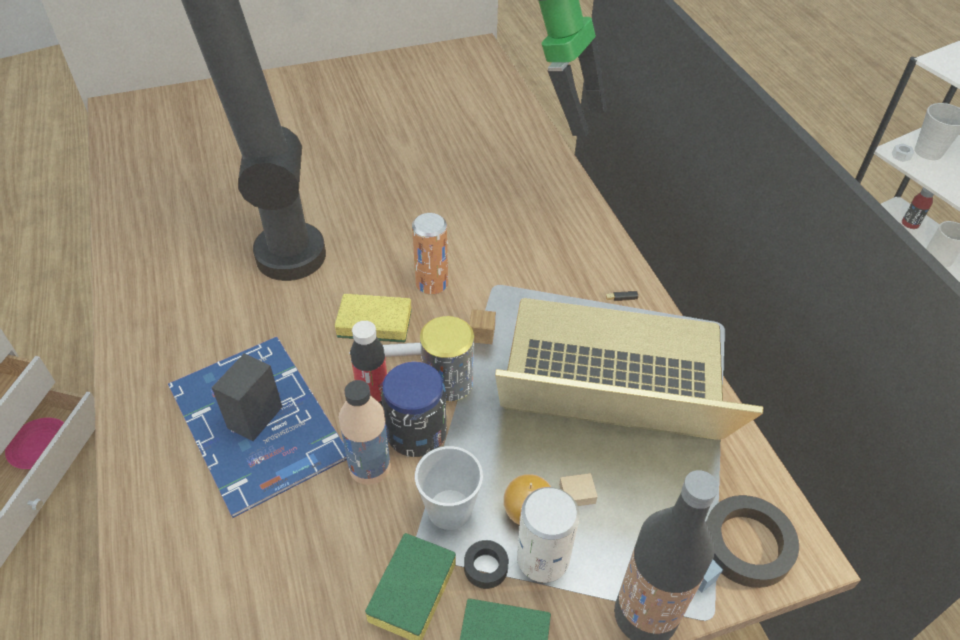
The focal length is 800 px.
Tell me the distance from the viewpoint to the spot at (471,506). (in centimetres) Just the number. 99.2
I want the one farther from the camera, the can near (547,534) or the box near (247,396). box
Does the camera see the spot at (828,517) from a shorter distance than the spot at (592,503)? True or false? False.
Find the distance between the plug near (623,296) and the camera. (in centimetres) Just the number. 129.0
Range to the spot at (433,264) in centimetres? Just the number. 124.6
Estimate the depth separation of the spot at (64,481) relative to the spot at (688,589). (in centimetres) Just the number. 123.2
